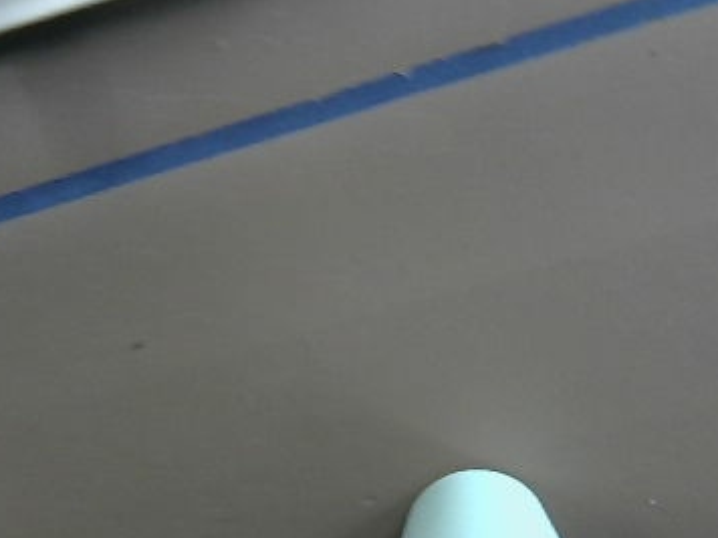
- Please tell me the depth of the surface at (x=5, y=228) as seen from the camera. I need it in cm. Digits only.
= 36.4
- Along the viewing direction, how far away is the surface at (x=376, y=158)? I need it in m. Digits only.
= 0.349
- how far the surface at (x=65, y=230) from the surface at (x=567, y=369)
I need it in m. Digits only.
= 0.202
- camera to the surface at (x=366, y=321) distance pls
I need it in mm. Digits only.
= 366
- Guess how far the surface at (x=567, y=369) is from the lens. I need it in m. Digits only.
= 0.367
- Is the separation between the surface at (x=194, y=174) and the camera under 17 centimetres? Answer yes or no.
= No.
